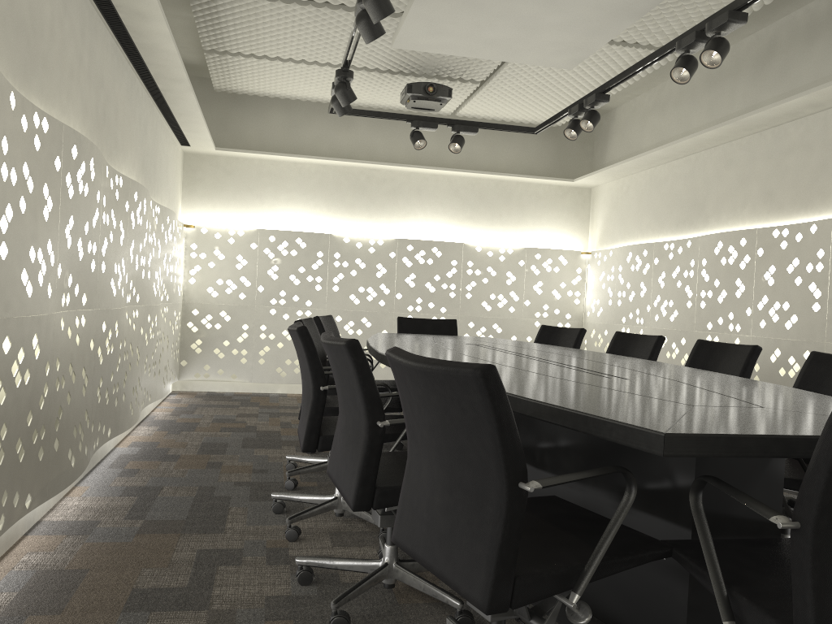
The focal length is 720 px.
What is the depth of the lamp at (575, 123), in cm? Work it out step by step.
Edge pixels: (579, 102), (571, 140)
Real size: about 23.4 cm
Size in pixels = sqrt((579 - 571)^2 + (140 - 102)^2) = 39 px
Distance = focal length * real size / size in pixels = 720 * 23.4 / 39 = 432.0 cm
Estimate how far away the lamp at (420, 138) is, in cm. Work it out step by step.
Edge pixels: (420, 120), (420, 150)
Real size: about 19.8 cm
Size in pixels = 150 - 120 = 30 px
Distance = focal length * real size / size in pixels = 720 * 19.8 / 30 = 475.2 cm
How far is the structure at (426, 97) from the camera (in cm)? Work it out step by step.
Edge pixels: (400, 94), (451, 98)
Real size: about 36.5 cm
Size in pixels = sqrt((451 - 400)^2 + (98 - 94)^2) = 51 px
Distance = focal length * real size / size in pixels = 720 * 36.5 / 51 = 515.3 cm
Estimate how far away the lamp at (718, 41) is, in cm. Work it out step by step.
Edge pixels: (737, 10), (703, 65)
Real size: about 26.3 cm
Size in pixels = sqrt((737 - 703)^2 + (65 - 10)^2) = 65 px
Distance = focal length * real size / size in pixels = 720 * 26.3 / 65 = 291.3 cm
